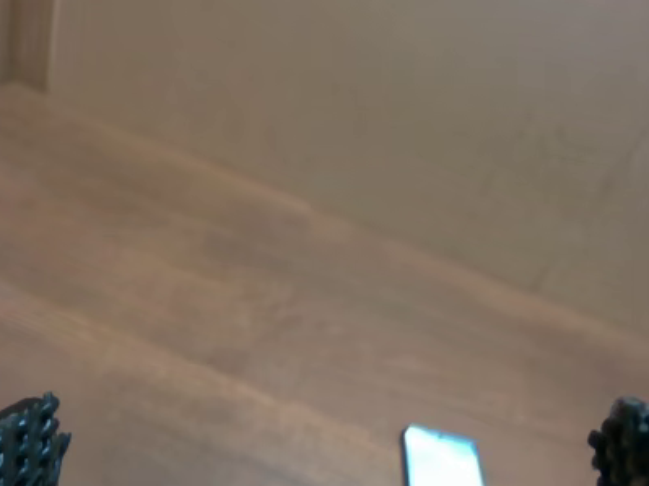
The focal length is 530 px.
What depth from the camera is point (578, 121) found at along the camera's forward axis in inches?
27.35

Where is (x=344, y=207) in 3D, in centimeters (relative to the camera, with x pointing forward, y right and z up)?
(80.8, 2.9, 5.4)

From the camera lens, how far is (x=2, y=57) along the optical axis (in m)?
0.779

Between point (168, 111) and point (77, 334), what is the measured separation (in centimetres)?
41.6

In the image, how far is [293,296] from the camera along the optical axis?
61.7 cm

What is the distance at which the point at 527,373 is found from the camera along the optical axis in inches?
25.78

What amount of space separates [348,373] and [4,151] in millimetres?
501

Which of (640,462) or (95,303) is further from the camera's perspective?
(95,303)

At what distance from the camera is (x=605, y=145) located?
0.703m

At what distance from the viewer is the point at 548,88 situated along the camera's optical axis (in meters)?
0.682

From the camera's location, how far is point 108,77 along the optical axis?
77.0 centimetres

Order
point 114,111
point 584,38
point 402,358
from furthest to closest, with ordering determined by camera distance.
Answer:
1. point 114,111
2. point 584,38
3. point 402,358

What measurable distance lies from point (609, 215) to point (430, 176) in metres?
0.255

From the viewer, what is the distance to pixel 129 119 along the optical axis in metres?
0.798

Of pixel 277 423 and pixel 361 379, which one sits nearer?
pixel 277 423

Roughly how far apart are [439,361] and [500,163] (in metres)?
0.298

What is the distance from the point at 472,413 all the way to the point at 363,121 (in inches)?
16.03

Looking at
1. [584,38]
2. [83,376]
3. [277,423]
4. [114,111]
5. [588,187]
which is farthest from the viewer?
[114,111]

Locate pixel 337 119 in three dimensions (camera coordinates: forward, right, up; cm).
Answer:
(74.6, 1.8, 17.4)

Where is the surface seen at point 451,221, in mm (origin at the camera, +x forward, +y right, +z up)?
(792, 188, 31)

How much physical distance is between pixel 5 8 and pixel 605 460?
0.914 meters

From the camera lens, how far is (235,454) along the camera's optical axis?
17.01 inches

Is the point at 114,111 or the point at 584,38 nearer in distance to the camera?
the point at 584,38
